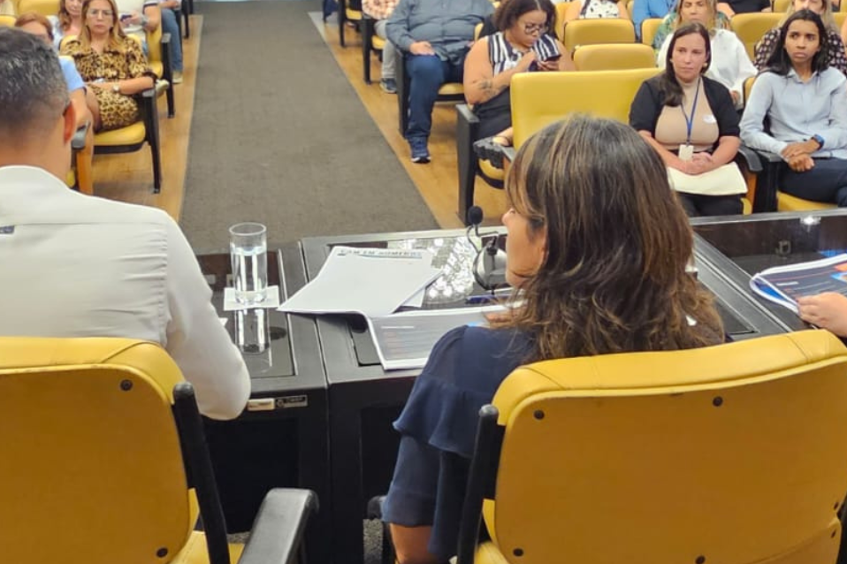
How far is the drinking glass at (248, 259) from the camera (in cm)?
226.8
